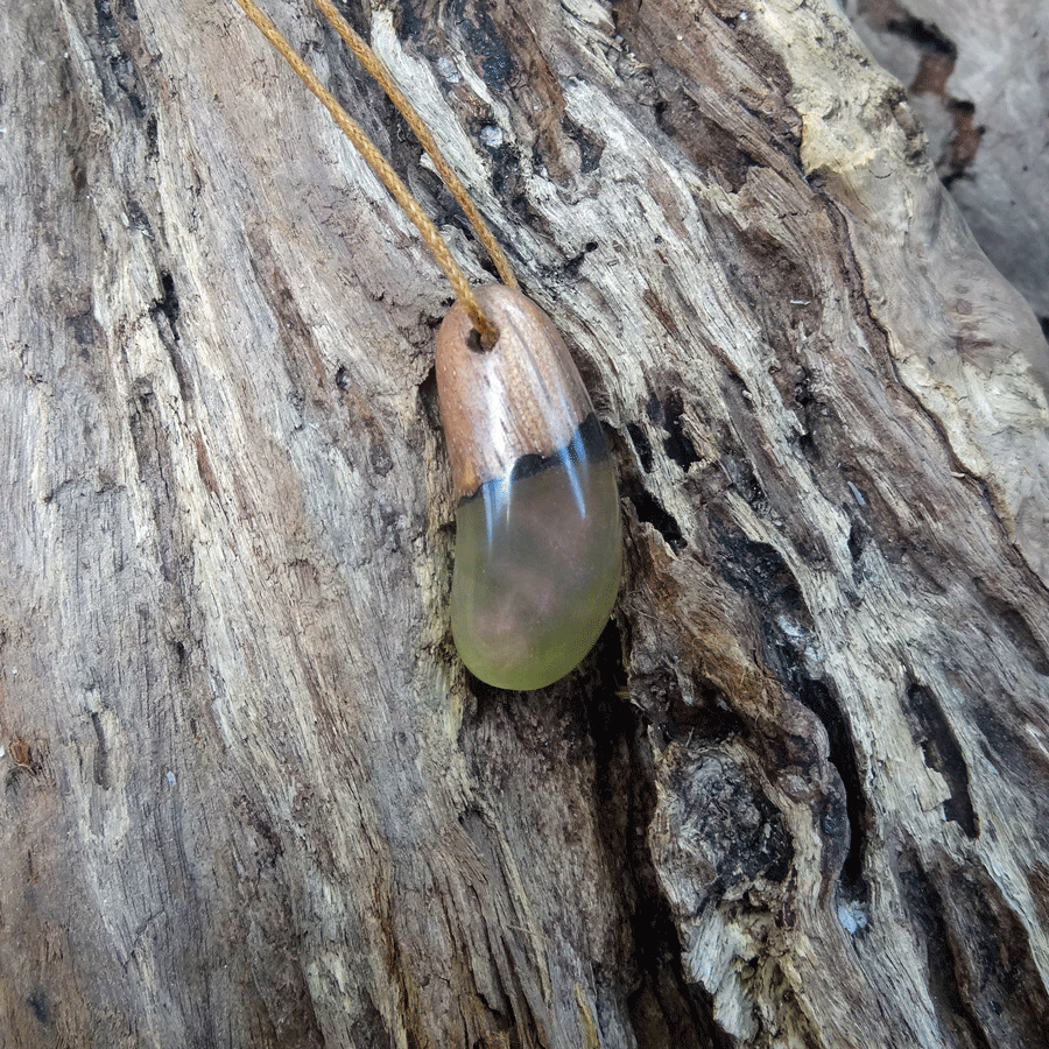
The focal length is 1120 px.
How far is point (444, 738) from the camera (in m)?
0.119
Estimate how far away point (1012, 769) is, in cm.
11.1
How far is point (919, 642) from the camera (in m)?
0.115
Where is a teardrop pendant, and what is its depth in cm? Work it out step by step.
Position in the image: (525, 498)
Endpoints: (500, 284), (542, 687)
Size in the image = √((542 − 500)² + (687 − 284)²) = 405 px
Physical size ≈ 4.1 cm
Distance = focal length × physical size / size in the image = 1120 × 4.1 / 405 = 11.3 cm
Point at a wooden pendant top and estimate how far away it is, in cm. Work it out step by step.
Position in the image: (505, 389)
Endpoints: (493, 478), (512, 289)
Size in the image = √((512 − 493)² + (478 − 289)²) = 190 px
Physical size ≈ 1.9 cm
Distance = focal length × physical size / size in the image = 1120 × 1.9 / 190 = 11.2 cm
